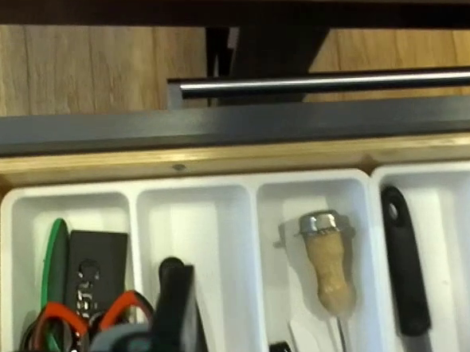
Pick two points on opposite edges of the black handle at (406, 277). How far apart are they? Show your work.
Actual size ~ 12.4 cm
Edges: (392, 186), (416, 335)
Size in pixels = sqrt((416 - 392)**2 + (335 - 186)**2) = 151 px
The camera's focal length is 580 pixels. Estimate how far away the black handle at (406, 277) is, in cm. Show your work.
Depth = focal length * actual size / size in pixels = 580 * 12.4 / 151 = 47.6 cm
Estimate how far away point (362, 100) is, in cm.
44.6
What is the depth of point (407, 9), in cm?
47.4
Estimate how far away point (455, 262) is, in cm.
50.4
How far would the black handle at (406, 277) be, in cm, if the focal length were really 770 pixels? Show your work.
Depth = focal length * actual size / size in pixels = 770 * 12.4 / 151 = 63.2 cm
